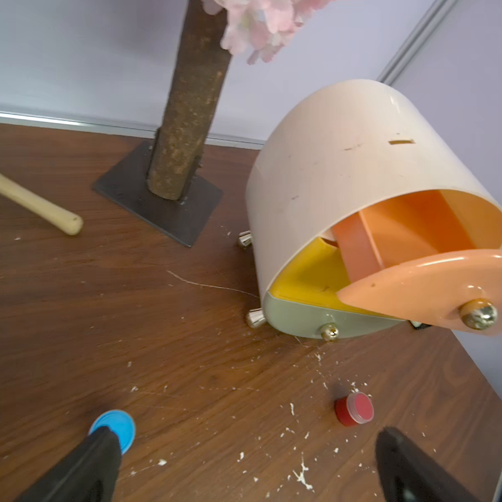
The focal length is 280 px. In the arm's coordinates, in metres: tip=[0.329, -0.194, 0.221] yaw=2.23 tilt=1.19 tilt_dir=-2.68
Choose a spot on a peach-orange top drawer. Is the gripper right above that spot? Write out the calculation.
Peach-orange top drawer: pixel (449, 282)
Spot straight below the gripper: (135, 480)
Error right in the image ≈ 0.143 m
Error up in the image ≈ 0.092 m
Image right, in the arm's axes = (cos(yaw), sin(yaw)) = (cos(2.23), sin(2.23)) = (-0.612, 0.790)
Image up, in the arm's axes = (-sin(yaw), cos(yaw)) = (-0.790, -0.612)
Move = error right × image right + error up × image up = 0.143 × (-0.612, 0.790) + 0.092 × (-0.790, -0.612) = (-0.160, 0.057) m
New position = tip + move = (0.329, -0.194) + (-0.160, 0.057) = (0.169, -0.137) m
Distance to move = √((-0.160)² + 0.057²) = 0.170 m
Lined up (within 0.02 m)? 0.170 ≥ 0.02, so no
